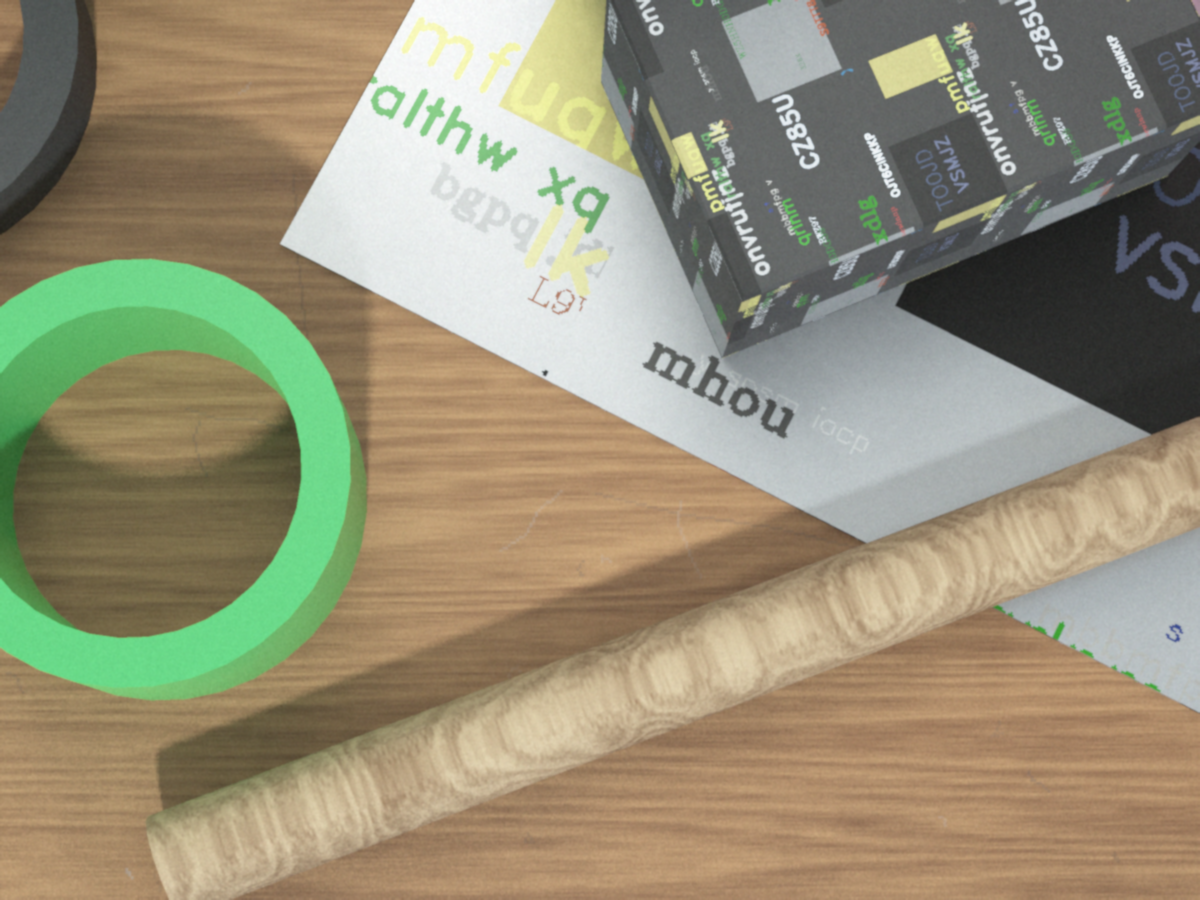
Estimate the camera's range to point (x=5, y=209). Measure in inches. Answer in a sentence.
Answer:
It's 22.3 in away.
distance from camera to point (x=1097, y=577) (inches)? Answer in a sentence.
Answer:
Its depth is about 22.4 in.
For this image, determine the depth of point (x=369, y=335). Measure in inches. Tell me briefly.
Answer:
22.7 in or so.
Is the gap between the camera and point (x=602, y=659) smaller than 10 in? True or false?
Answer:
False
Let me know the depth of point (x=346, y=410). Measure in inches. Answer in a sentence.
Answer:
It's roughly 22.6 in from the lens.
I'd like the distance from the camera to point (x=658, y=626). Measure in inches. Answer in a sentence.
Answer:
It's about 21.5 in away.
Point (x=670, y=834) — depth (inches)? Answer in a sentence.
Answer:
I'd estimate 22.0 in.
